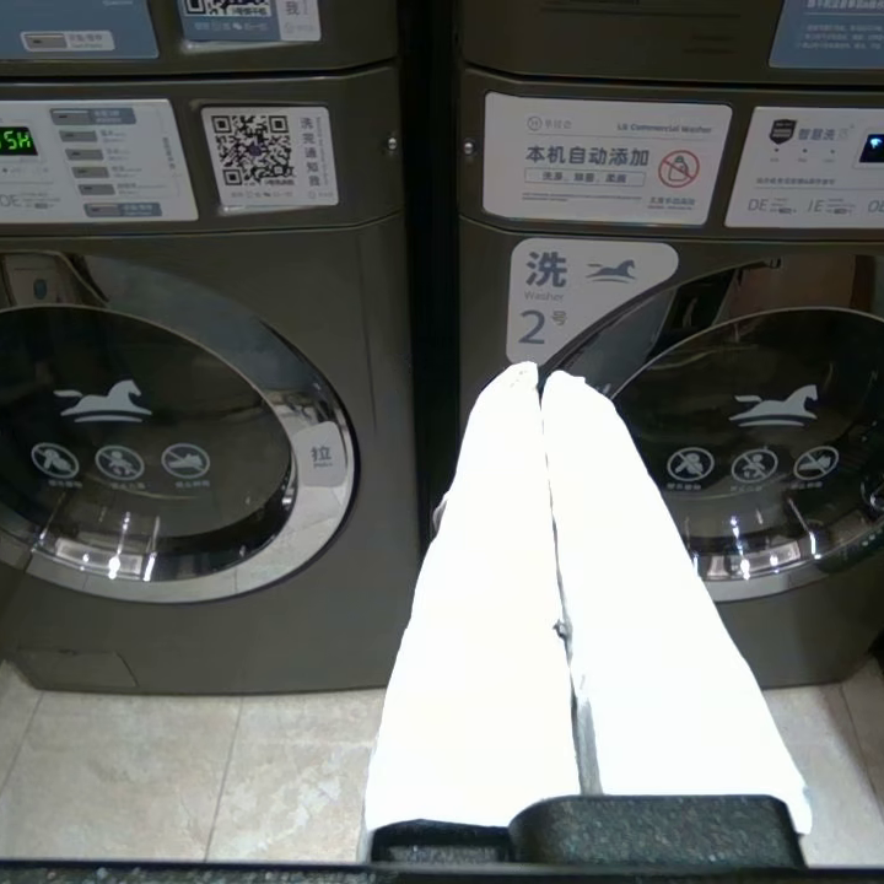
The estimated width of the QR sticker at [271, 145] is 9.8 cm.
